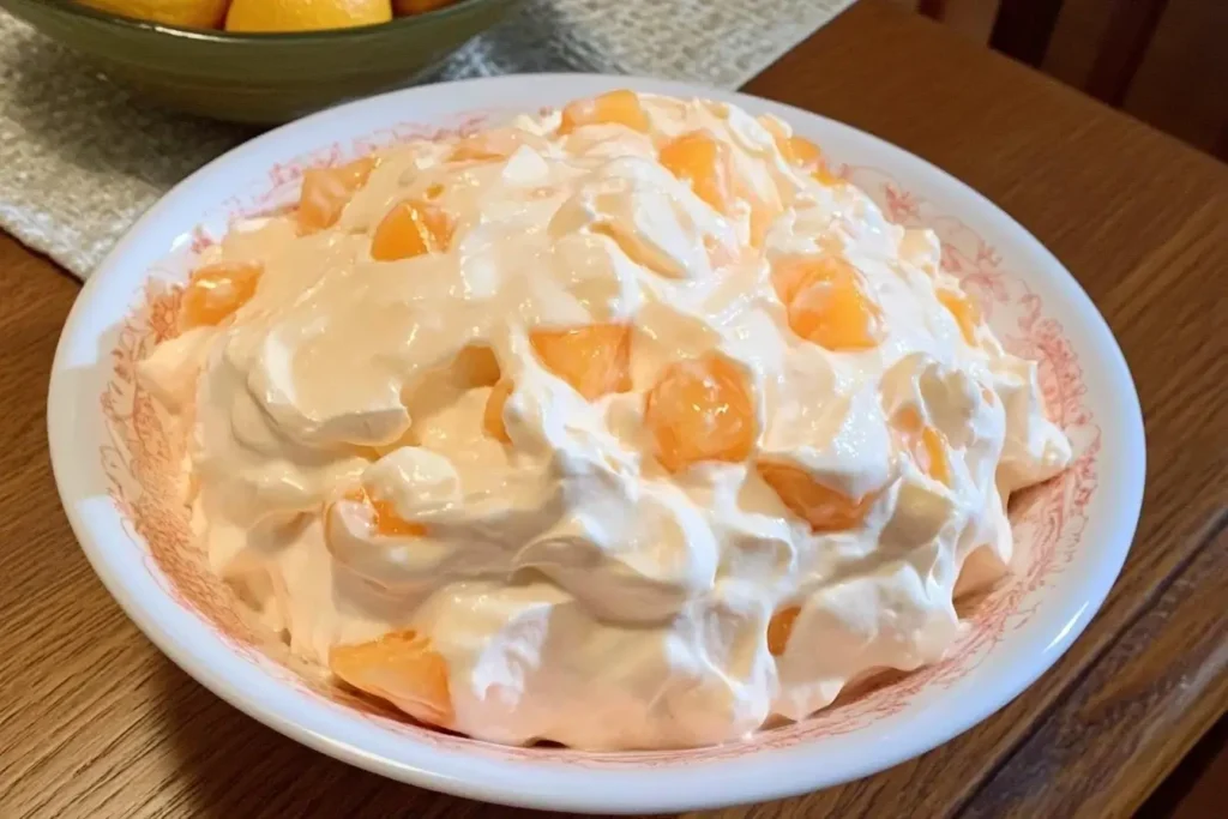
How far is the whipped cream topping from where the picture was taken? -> The whipped cream topping sits about 40.0 centimetres away.
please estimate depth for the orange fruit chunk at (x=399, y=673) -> Around 39.8 centimetres.
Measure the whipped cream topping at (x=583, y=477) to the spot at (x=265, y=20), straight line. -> Estimated: 22.3 centimetres.
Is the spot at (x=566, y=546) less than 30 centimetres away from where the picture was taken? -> no
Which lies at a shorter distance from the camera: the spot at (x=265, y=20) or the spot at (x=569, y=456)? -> The spot at (x=569, y=456) is closer.
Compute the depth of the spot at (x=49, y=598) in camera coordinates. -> Estimated at 47.3 centimetres.
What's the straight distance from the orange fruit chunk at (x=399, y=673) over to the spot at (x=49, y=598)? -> About 12.5 centimetres apart.
